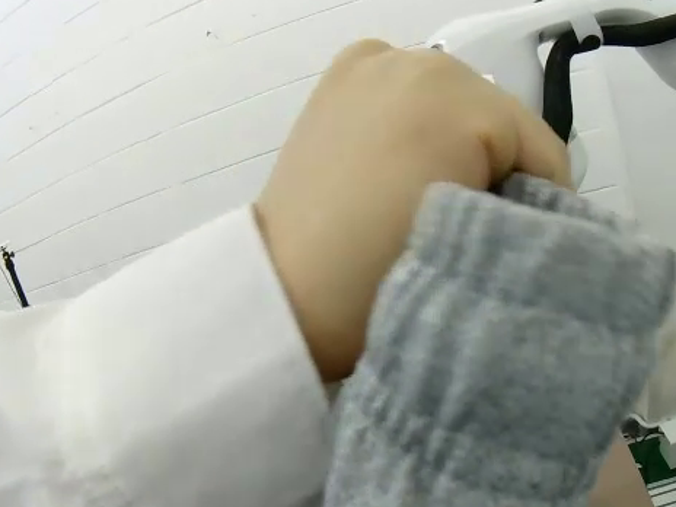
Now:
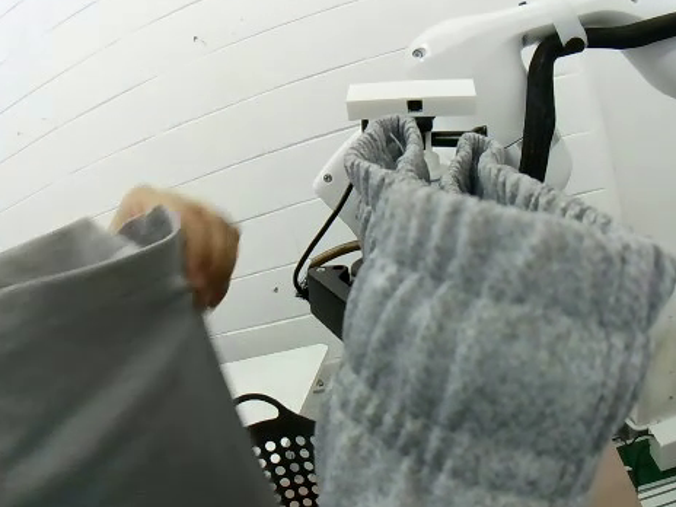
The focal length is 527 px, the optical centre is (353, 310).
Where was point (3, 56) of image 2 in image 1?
[16, 50]
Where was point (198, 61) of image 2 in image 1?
[212, 56]
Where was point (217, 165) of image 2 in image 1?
[231, 160]
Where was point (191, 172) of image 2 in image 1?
[204, 167]
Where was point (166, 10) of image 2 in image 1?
[180, 6]
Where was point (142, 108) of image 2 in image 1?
[155, 103]
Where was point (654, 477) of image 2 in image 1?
[664, 474]
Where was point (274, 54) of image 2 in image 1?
[288, 49]
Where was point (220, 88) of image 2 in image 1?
[234, 83]
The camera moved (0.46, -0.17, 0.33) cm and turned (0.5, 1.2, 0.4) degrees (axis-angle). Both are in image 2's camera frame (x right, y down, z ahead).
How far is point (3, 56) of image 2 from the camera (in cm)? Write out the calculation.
In image 1: (16, 50)
Lens distortion: too large to triangulate
Depth ≈ 162.7 cm
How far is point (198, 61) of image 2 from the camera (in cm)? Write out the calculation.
In image 1: (212, 56)
Lens distortion: too large to triangulate
Depth ≈ 160.1 cm
